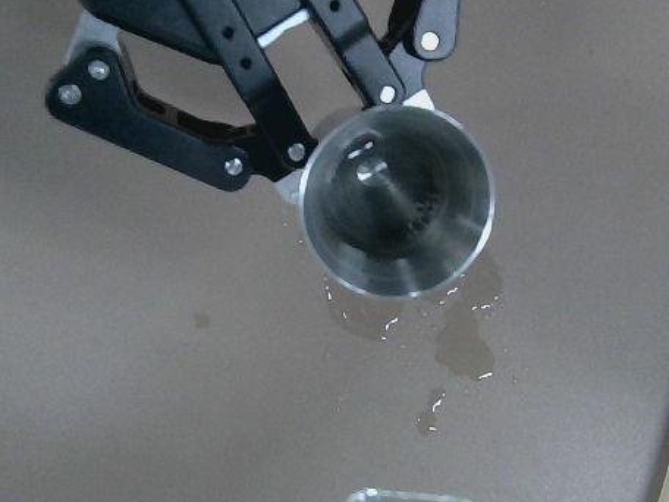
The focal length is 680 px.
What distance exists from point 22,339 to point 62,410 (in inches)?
1.77

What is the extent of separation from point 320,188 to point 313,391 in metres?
0.224

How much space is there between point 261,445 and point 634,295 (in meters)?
0.228

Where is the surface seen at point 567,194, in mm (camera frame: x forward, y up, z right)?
(384, 32, 132)

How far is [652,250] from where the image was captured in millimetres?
383

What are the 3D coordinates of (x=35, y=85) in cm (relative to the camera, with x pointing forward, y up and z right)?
(38.2, 9.1, -16.5)

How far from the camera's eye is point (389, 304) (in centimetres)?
38.2

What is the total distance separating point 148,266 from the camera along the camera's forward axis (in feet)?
1.251

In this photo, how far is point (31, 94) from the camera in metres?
0.382

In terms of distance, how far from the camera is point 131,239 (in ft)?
1.252

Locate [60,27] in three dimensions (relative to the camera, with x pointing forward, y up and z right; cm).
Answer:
(38.3, 12.4, -15.1)

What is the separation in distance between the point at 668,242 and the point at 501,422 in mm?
140

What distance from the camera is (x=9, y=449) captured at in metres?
0.379

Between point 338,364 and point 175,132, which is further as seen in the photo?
point 338,364

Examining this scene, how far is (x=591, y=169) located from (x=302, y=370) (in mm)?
200

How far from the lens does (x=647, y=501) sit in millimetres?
381

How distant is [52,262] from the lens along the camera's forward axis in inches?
15.00

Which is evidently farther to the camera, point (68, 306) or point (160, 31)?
point (68, 306)

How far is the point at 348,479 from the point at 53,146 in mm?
248

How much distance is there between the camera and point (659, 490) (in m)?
0.381

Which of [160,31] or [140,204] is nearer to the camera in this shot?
[160,31]
